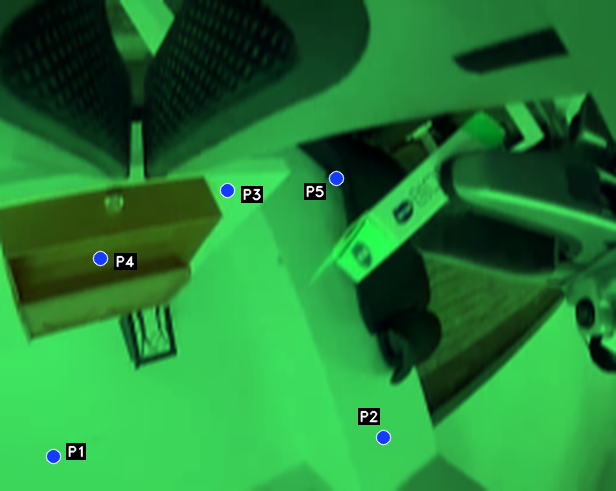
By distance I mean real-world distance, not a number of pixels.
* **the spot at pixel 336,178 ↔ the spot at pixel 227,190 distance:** 63.7 centimetres
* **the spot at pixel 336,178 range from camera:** 109.5 centimetres
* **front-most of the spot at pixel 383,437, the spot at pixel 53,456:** the spot at pixel 53,456
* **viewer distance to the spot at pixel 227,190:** 49.5 centimetres
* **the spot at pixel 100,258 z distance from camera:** 43.1 centimetres
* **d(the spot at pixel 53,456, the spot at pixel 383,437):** 95.7 centimetres
